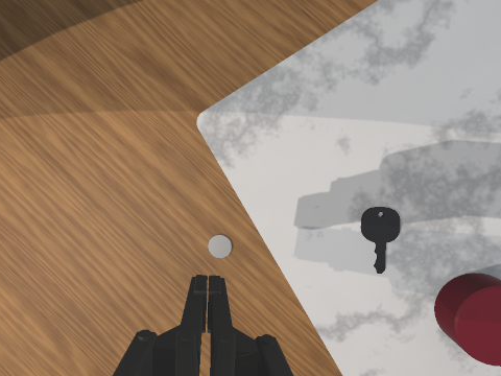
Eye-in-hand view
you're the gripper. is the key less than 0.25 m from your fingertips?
yes

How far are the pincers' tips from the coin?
approximately 0.092 m

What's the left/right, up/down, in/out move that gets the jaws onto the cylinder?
0.180 m to the right, 0.038 m down and 0.037 m forward

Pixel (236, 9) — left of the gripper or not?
no

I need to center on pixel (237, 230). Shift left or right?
right

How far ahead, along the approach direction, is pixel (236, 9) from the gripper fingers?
approximately 0.117 m

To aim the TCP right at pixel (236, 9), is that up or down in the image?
up

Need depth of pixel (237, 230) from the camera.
approximately 0.257 m

